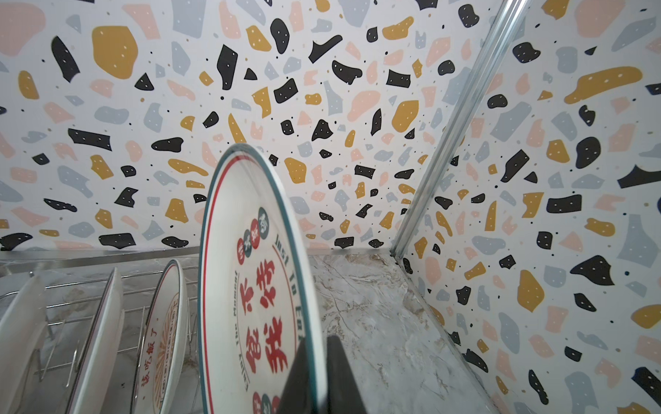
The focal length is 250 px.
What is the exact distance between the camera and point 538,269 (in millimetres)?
441

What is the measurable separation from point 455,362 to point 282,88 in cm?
56.6

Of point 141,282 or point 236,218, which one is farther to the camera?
point 141,282

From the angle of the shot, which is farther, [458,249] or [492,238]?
[458,249]

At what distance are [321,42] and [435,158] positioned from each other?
358mm

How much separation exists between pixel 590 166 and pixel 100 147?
77.8cm

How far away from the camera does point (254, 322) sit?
151mm

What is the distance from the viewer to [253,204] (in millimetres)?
154

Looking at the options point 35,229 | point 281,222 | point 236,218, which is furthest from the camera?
point 35,229

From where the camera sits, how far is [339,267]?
23.14 inches

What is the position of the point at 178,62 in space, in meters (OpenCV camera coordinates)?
(-0.234, -0.207, 0.369)

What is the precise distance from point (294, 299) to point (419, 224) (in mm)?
618

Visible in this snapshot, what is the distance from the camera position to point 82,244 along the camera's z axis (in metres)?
0.46

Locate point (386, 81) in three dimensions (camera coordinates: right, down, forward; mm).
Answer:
(108, -228, 484)

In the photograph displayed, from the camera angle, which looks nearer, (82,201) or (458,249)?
(82,201)

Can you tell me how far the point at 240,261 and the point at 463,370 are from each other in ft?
1.57

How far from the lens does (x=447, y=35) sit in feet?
1.56

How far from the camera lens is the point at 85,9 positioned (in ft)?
1.02

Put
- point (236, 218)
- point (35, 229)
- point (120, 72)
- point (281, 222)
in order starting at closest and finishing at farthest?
point (281, 222)
point (236, 218)
point (120, 72)
point (35, 229)

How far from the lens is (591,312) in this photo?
1.249ft

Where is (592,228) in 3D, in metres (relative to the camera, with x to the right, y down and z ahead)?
(0.395, 0.030, 0.389)

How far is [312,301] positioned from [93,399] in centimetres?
23.7

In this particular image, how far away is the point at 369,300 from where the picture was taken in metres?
0.53
